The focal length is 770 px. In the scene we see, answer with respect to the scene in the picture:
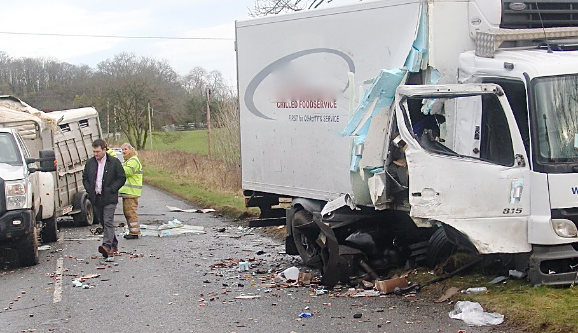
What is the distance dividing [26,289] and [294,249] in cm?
360

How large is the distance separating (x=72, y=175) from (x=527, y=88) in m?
12.5

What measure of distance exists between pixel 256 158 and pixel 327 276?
293 centimetres

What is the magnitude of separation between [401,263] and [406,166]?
165cm

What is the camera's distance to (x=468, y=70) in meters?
8.01

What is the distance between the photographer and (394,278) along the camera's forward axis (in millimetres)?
9034

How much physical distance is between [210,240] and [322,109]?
5003 millimetres

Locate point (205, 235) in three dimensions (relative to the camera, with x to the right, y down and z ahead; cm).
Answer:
(-159, 132, 1473)

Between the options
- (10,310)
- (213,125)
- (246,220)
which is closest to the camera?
(10,310)

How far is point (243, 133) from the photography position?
11.8m

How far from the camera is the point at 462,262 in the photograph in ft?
29.1

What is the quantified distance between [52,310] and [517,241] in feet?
16.1

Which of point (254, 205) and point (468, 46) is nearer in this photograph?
point (468, 46)

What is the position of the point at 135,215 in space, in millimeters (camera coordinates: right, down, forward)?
(-2929, 931, 14703)

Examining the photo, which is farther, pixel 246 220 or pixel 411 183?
pixel 246 220

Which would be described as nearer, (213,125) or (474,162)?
(474,162)

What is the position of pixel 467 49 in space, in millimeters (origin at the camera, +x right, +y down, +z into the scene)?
(1903, -1252, 8298)

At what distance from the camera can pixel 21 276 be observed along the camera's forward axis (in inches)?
424

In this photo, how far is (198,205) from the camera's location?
810 inches

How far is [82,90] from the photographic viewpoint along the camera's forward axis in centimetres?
4712

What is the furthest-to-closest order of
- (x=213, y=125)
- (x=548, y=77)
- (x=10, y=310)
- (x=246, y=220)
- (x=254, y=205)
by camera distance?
(x=213, y=125), (x=246, y=220), (x=254, y=205), (x=10, y=310), (x=548, y=77)

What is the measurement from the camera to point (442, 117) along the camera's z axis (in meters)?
8.22

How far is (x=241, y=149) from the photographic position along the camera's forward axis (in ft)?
39.2
